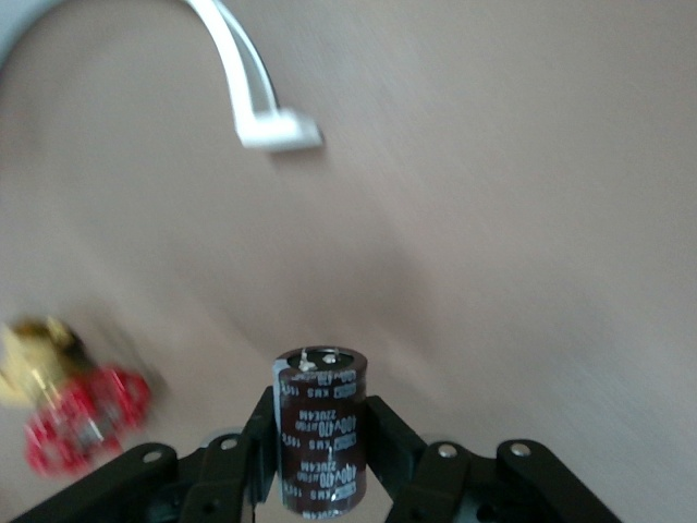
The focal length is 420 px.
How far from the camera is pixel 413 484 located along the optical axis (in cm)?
9.3

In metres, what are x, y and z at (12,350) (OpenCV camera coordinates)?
(-0.158, 0.039, 0.195)

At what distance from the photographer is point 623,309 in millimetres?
169

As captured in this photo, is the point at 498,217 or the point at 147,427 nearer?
the point at 498,217

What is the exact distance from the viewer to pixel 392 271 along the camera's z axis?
18.3 centimetres

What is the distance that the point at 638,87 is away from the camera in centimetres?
15.9

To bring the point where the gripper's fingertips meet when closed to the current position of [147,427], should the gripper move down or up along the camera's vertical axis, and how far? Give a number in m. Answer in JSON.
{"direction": "down", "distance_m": 0.020}

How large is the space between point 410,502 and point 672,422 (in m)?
0.147

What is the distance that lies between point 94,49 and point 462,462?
0.228 m

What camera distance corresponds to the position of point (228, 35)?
15.8cm

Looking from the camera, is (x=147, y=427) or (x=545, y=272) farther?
(x=147, y=427)

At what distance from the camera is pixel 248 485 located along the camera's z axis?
9.8 centimetres

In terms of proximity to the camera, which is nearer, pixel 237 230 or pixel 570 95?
pixel 570 95

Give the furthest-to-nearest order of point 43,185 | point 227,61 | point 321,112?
point 43,185 → point 321,112 → point 227,61

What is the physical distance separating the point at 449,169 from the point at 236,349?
0.126 metres

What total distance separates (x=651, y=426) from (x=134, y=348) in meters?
0.237

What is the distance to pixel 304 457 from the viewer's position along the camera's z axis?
125 mm

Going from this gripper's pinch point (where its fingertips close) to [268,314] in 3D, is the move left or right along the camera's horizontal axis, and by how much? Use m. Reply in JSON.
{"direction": "left", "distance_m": 0.028}

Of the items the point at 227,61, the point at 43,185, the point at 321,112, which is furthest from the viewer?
the point at 43,185

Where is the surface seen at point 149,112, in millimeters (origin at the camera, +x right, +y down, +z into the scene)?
(-93, -71, 193)

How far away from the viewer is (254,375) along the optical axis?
20.1 centimetres

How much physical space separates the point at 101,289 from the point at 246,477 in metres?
0.154

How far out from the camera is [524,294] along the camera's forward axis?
175 millimetres

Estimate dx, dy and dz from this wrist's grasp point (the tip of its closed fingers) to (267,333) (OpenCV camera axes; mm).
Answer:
(-29, -31, 32)

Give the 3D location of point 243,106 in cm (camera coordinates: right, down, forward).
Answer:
(-4.1, -6.1, 16.0)

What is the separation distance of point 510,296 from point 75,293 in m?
0.209

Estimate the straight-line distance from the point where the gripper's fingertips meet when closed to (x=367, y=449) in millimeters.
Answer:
31
